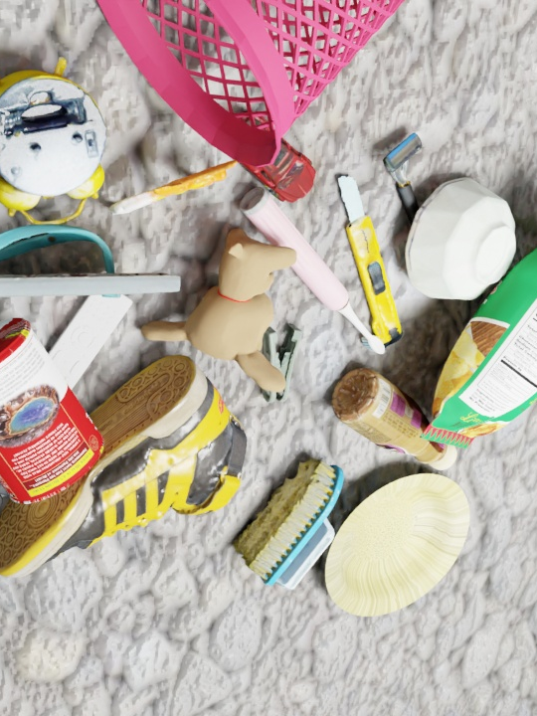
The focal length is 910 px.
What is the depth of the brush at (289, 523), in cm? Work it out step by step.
Opposite edges: (342, 469), (255, 574)
Physical size parallel to the image plane ≈ 13.7 cm
Size in the image = √((342 − 255)² + (574 − 469)²) = 136 px
Distance = focal length × physical size / size in the image = 910 × 13.7 / 136 = 91.7 cm
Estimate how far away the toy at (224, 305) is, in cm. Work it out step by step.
Opposite edges: (142, 326), (285, 387)
Physical size parallel to the image plane ≈ 13.0 cm
Size in the image = √((285 − 142)² + (387 − 326)²) = 155 px
Distance = focal length × physical size / size in the image = 910 × 13.0 / 155 = 76.3 cm
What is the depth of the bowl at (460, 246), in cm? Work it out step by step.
Opposite edges: (463, 176), (463, 300)
Physical size parallel to the image plane ≈ 11.5 cm
Size in the image = 300 − 176 = 124 px
Distance = focal length × physical size / size in the image = 910 × 11.5 / 124 = 84.4 cm
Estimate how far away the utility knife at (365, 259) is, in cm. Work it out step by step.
Opposite edges: (343, 173), (391, 344)
Physical size parallel to the image plane ≈ 16.6 cm
Size in the image = √((391 − 343)² + (344 − 173)²) = 178 px
Distance = focal length × physical size / size in the image = 910 × 16.6 / 178 = 84.9 cm
